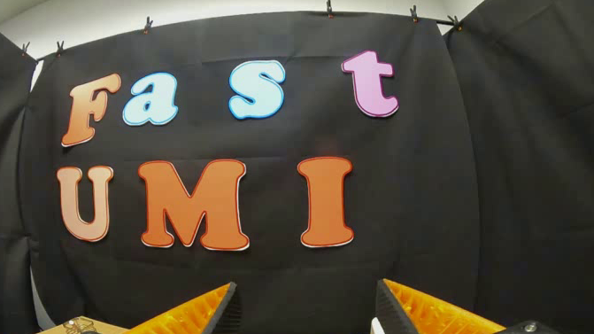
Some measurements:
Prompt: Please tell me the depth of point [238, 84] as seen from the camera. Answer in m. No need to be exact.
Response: 0.88

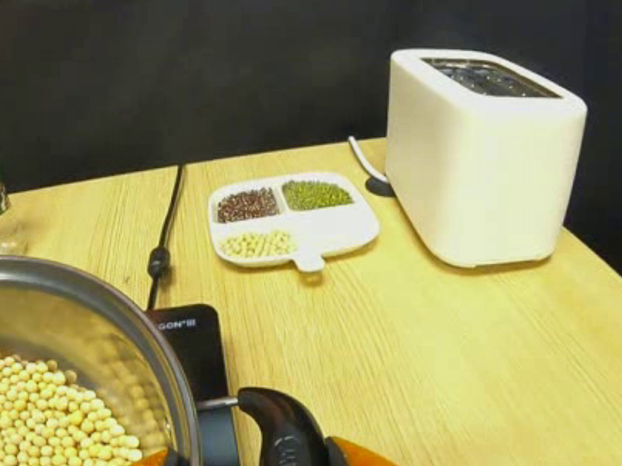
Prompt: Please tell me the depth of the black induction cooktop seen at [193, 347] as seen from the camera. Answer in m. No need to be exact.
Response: 0.29

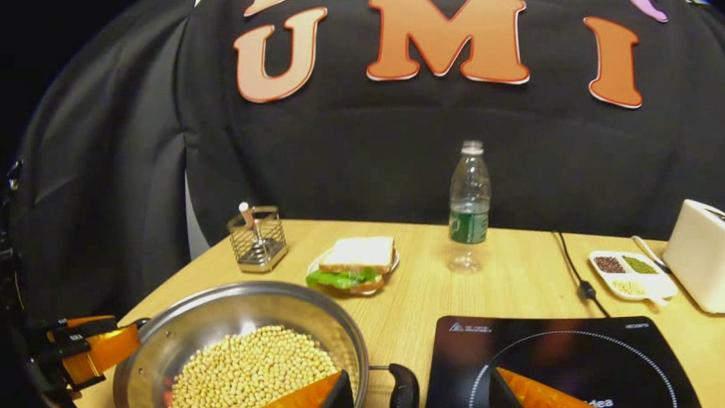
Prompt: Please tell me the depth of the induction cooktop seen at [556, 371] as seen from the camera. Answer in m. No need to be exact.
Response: 0.17

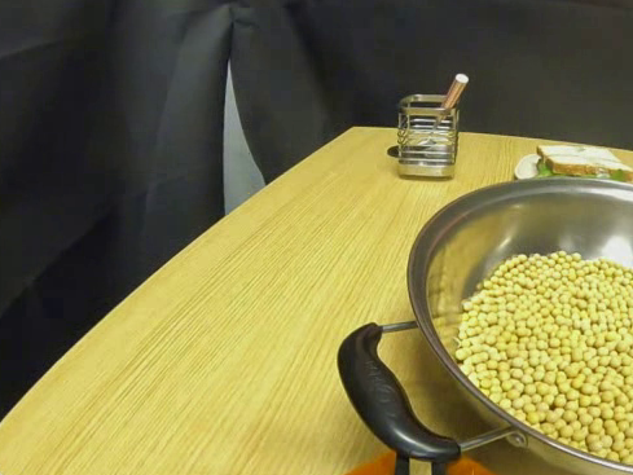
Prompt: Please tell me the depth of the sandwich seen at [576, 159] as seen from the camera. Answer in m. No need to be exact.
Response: 0.41

